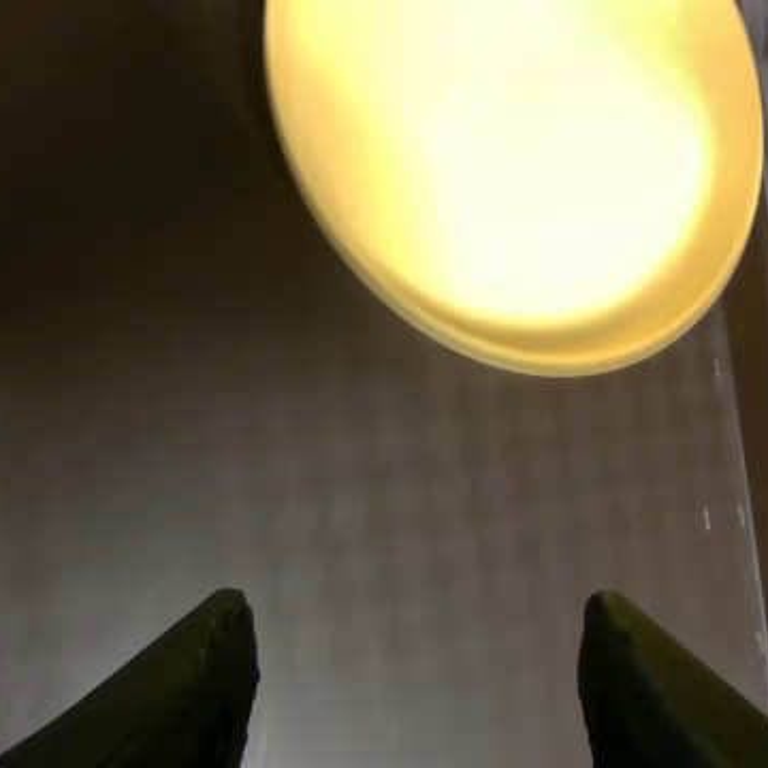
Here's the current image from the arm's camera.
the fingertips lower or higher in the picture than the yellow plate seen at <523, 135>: lower
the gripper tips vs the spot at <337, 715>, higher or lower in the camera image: higher
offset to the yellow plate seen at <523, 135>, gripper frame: right 4 cm, up 4 cm and forward 18 cm
